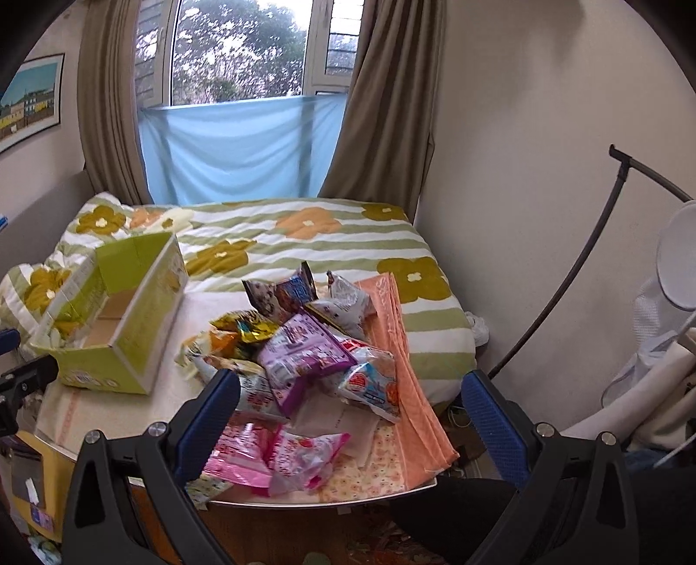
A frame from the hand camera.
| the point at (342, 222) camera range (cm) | 118 |
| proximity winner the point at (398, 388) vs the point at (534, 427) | point at (534, 427) |
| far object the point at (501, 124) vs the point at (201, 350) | point at (501, 124) |
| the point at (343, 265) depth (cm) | 93 |
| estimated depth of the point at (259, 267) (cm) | 87 |
